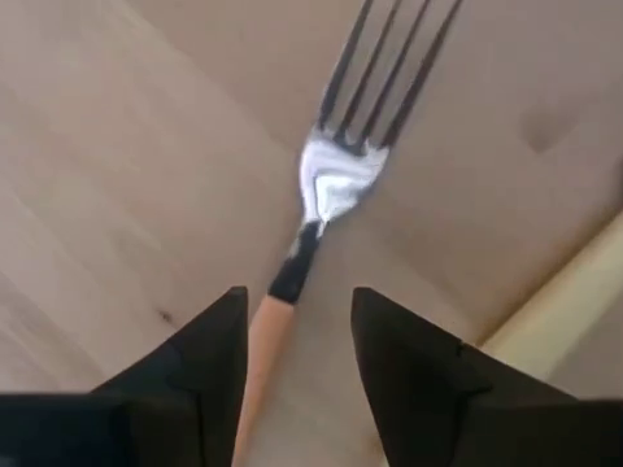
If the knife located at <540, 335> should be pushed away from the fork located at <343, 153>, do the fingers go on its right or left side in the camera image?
Left
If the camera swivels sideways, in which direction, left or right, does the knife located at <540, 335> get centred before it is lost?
Right
